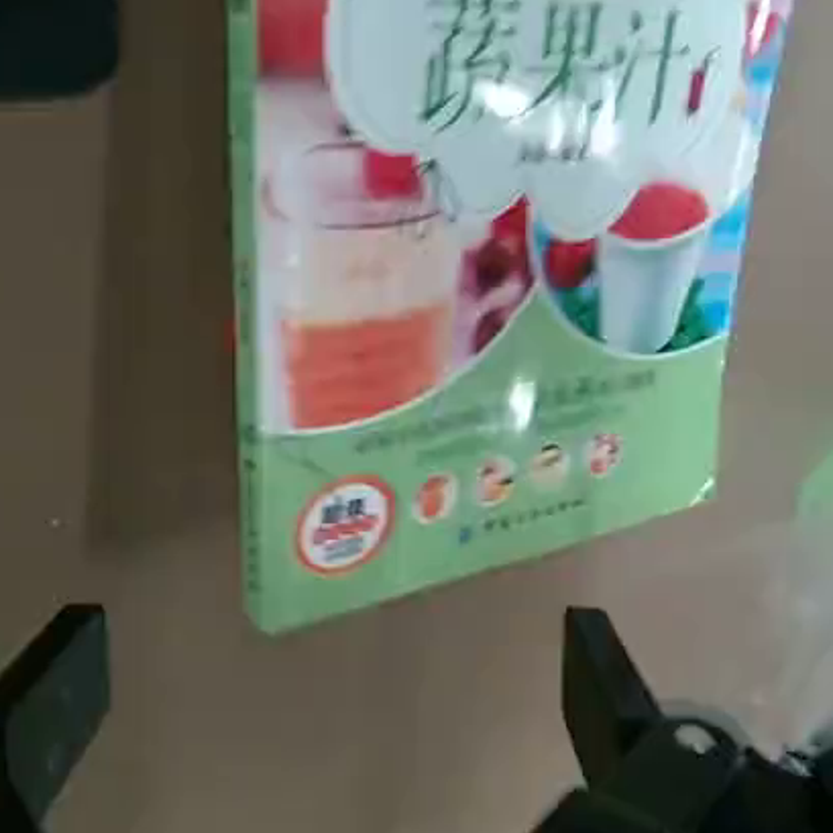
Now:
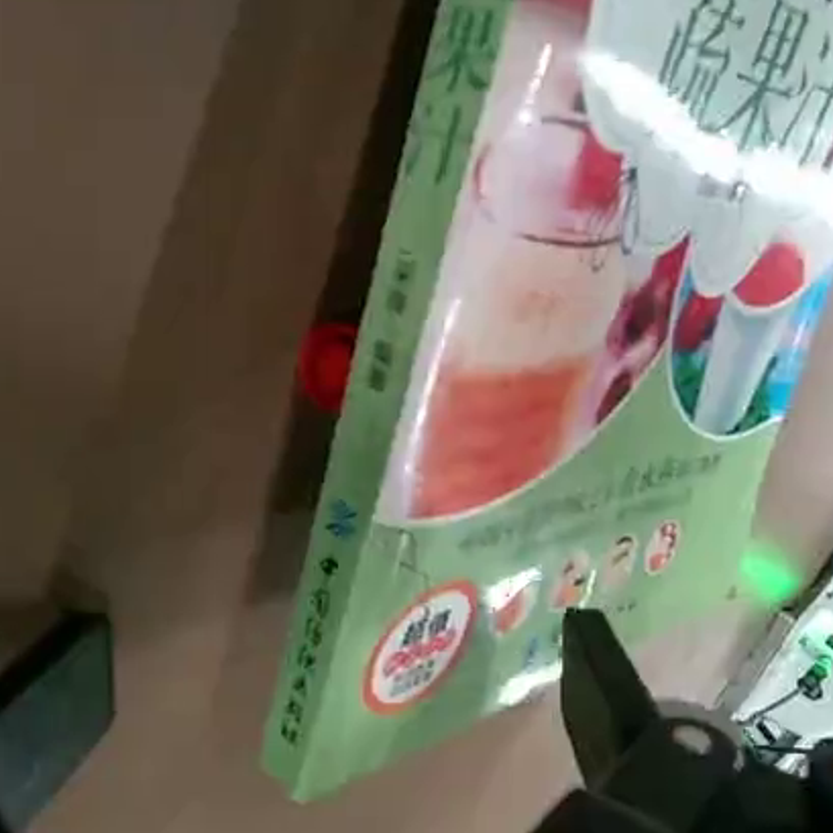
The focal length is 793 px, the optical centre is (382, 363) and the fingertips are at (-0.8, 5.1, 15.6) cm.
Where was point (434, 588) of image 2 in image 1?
[339, 481]
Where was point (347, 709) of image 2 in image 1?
[286, 569]
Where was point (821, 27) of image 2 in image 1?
[622, 8]
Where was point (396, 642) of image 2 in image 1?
[315, 521]
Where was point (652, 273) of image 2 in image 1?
[492, 232]
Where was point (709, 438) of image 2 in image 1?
[632, 358]
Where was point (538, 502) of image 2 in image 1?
[430, 415]
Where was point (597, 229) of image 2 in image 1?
[408, 210]
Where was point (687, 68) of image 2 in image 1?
[458, 79]
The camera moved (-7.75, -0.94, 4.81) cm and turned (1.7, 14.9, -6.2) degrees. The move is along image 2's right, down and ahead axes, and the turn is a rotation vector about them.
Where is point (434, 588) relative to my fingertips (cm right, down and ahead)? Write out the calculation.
Same point in image 1: (339, 481)
Lens distortion: small
Without the rotation = (339, 481) rotated by (-1.7, -14.9, 6.2) degrees = (109, 495)
Shift in x = 109 - 434 = -325 px
Pixels from centre = 109 - 382 = -273 px
Depth = (focal length * move right - pixels from centre * move ahead) / shift = (793 * (-7.75) - (-273) * 4.81) / (-325) = (-6145.75 - (-1313.13)) / (-325) = -4832.62 / (-325) = 14.9 cm
Right of the camera = (x - centre x) * depth / focal length = (434 - 382) * 14.9 / 793 = 1.0 cm
Down from the camera = (y - centre y) * depth / focal length = (588 - 363) * 14.9 / 793 = 4.2 cm
Offset = (right, down, depth) - fingertips = (1.0, 4.2, 14.9) - (-0.8, 5.1, 15.6) = (1.8, -0.9, -0.7) cm
Between the fingers? yes
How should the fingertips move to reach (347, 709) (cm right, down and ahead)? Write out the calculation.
Same point in image 1: (286, 569)
Lens distortion: small
Without the rotation = (286, 569) rotated by (-1.7, -14.9, 6.2) degrees = (38, 586)
Shift in x = 38 - 347 = -309 px
Pixels from centre = 38 - 382 = -344 px
Depth = (focal length * move right - pixels from centre * move ahead) / shift = (793 * (-7.75) - (-344) * 4.81) / (-309) = (-6145.75 - (-1654.64)) / (-309) = -4491.11 / (-309) = 14.5 cm
Right of the camera = (x - centre x) * depth / focal length = (347 - 382) * 14.5 / 793 = -0.6 cm
Down from the camera = (y - centre y) * depth / focal length = (709 - 363) * 14.5 / 793 = 6.3 cm
Offset = (right, down, depth) - fingertips = (-0.6, 6.3, 14.5) - (-0.8, 5.1, 15.6) = (0.2, 1.2, -1.1) cm
Between the fingers? maybe
